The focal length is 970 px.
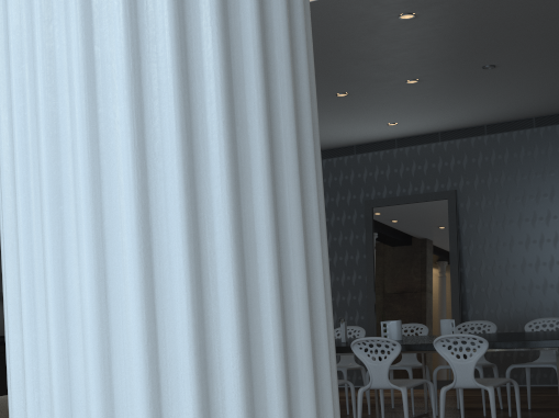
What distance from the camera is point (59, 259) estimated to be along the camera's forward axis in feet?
1.49

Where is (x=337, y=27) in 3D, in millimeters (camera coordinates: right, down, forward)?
(399, -1234, 6724)

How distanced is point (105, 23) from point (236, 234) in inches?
4.5

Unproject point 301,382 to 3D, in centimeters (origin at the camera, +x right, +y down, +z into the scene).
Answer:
(1, 8, 47)

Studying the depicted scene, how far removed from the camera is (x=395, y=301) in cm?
1154

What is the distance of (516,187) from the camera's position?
1092cm

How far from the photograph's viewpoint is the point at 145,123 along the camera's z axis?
0.45 meters

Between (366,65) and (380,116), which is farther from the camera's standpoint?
(380,116)

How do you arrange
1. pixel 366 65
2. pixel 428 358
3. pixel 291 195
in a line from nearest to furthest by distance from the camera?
pixel 291 195 < pixel 366 65 < pixel 428 358

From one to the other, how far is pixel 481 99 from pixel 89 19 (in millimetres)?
9447

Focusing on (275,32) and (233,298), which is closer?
(233,298)

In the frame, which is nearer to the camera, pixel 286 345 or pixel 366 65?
pixel 286 345

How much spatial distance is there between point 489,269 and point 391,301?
4.11 feet

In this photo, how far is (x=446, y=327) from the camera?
8.28 metres

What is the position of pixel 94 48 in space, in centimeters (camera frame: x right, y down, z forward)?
(-8, -7, 46)

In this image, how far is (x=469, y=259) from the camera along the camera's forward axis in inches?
440

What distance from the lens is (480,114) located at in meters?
10.5

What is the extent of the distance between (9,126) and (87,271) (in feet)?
0.31

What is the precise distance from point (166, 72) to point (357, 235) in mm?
11611

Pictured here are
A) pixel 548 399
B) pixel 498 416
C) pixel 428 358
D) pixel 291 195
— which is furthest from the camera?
pixel 428 358

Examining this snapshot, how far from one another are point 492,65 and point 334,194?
4.35 meters

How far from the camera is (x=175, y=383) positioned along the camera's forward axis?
17.3 inches

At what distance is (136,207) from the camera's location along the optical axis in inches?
17.5
